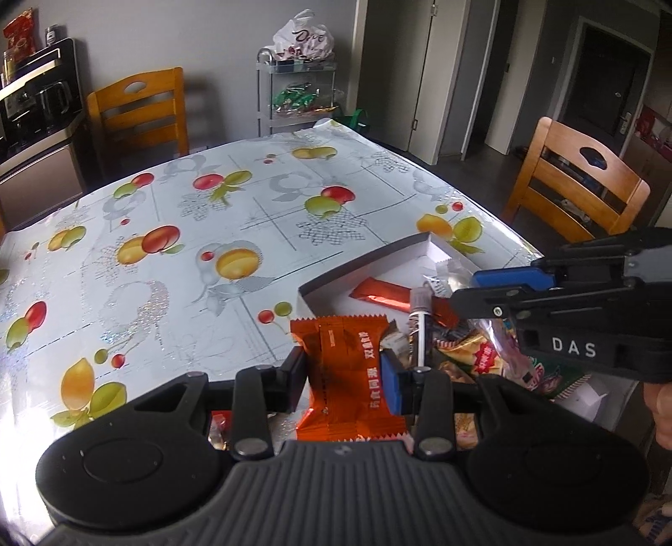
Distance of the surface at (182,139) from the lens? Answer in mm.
1125 mm.
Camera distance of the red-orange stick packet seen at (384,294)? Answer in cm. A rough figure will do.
The depth is 32 cm.
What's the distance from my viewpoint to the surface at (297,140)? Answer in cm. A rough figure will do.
Around 64 cm.
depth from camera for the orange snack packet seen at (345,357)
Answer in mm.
It's 149 mm away.
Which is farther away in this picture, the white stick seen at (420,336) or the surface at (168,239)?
I'd go with the surface at (168,239).
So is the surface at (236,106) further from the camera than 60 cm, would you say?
Yes.
